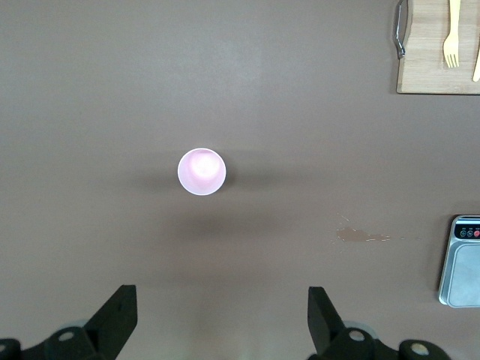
Prompt: What lateral offset separates the pink cup from the gripper's fingertips?
(A) right: 6.3 cm (B) left: 6.3 cm
Response: B

Prompt: Tell me whether the jaws would still fall short of the pink cup once pushed 90 cm along their axis.
(A) No (B) Yes
Response: A

Prompt: In image space from the wrist cam, does the gripper go up or down toward the pink cup?
(A) up (B) down
Response: A

